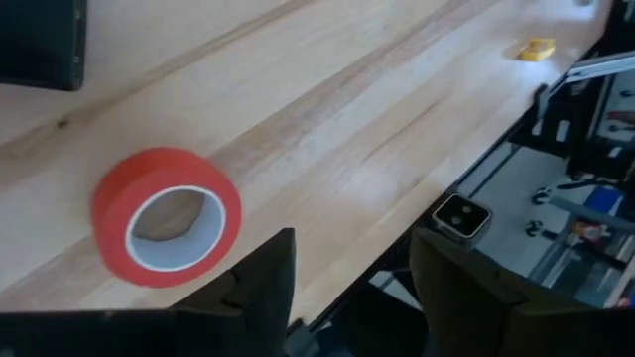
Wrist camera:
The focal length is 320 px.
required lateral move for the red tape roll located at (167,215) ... Left
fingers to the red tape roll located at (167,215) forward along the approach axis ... 5 cm
